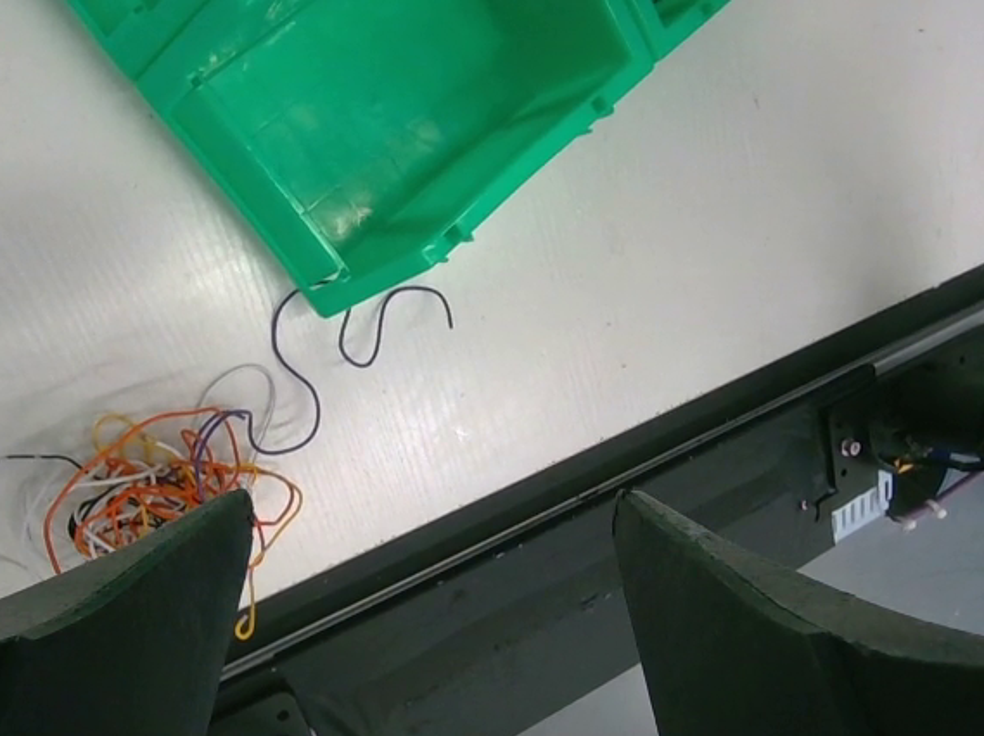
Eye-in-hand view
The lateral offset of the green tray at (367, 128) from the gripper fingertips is three centimetres to the left.
